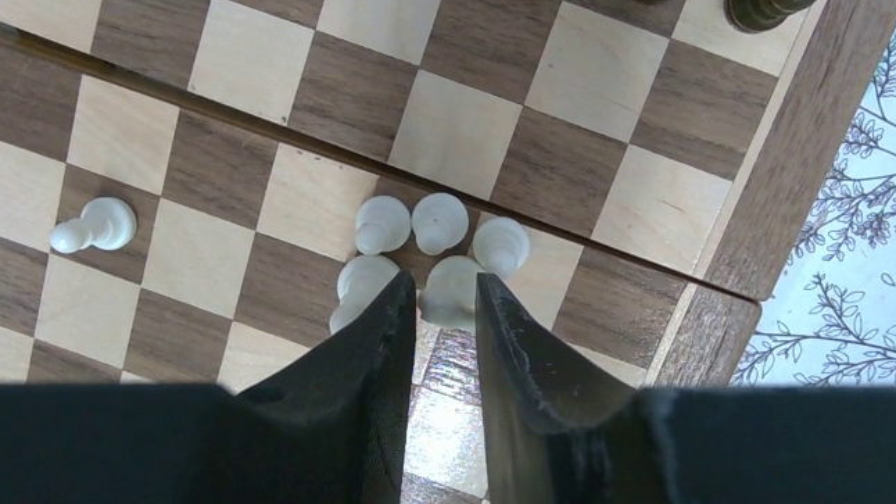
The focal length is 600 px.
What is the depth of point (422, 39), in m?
0.16
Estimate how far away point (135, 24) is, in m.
0.17
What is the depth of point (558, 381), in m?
0.08
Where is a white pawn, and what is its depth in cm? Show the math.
Pixel: (103, 231)
Opposite edges: (56, 227), (135, 222)
Apparent size = sqrt((135 - 56)^2 + (227 - 222)^2) = 79 px
Physical size: about 2.1 cm
Depth = focal length * physical size / apparent size = 600 * 2.1 / 79 = 15.9 cm
